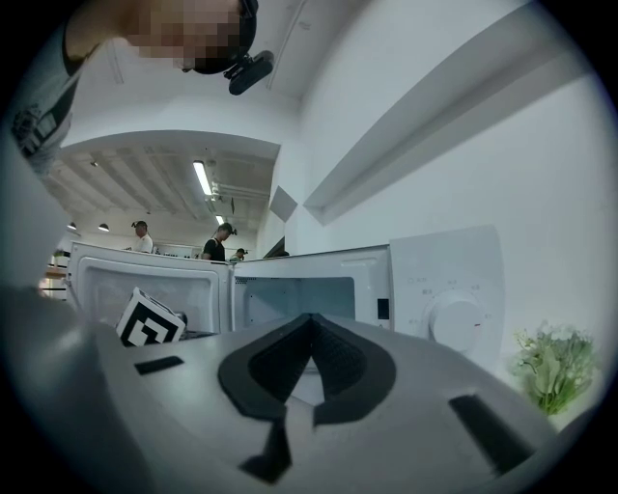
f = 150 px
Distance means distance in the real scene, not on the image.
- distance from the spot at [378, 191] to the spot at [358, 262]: 562 millimetres
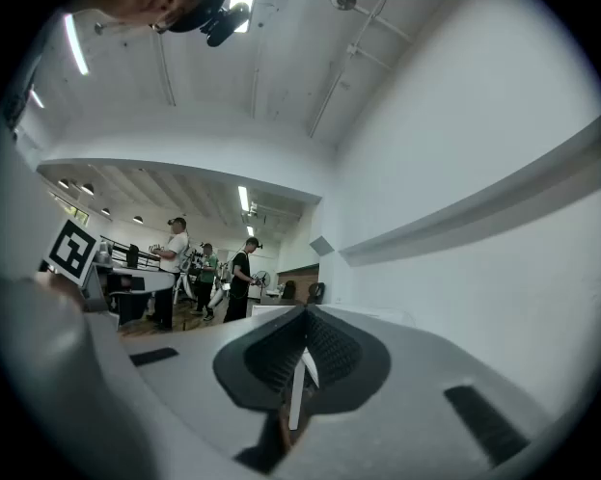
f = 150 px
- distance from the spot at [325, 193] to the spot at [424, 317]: 1513 millimetres
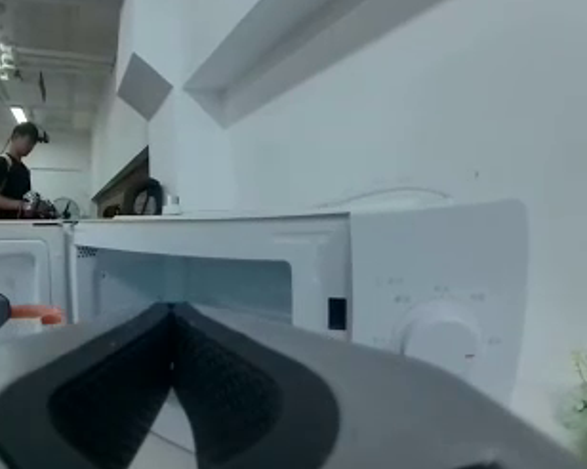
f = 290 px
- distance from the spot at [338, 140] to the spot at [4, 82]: 4348 millimetres
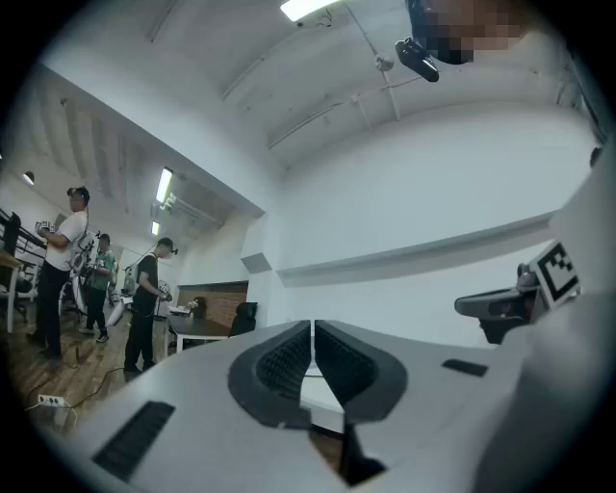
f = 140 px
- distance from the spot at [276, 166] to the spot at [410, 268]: 2032 millimetres
